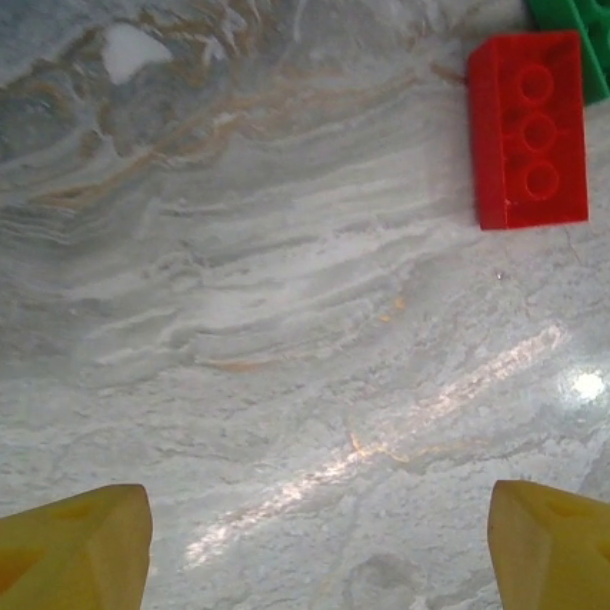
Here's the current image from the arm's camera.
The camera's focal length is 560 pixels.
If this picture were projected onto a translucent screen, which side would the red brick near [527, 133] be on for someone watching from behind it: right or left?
left
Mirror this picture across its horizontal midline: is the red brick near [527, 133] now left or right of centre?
right
